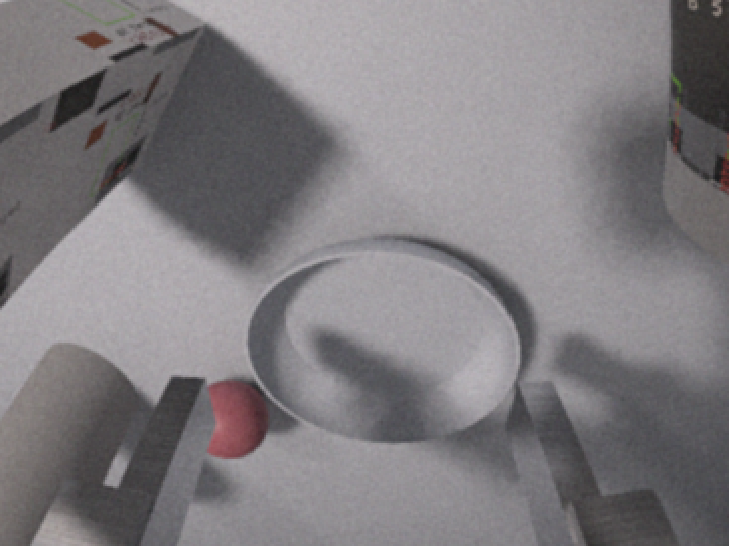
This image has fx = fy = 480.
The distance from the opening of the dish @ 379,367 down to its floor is 0.7 inches.
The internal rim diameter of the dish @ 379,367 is 3.5 inches.
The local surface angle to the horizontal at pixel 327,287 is 0°.
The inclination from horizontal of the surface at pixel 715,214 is 68°.
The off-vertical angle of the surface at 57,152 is 0°.
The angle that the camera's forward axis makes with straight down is 37°.
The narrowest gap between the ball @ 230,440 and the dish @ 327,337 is 0.6 inches.
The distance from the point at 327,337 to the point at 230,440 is 2.2 inches.
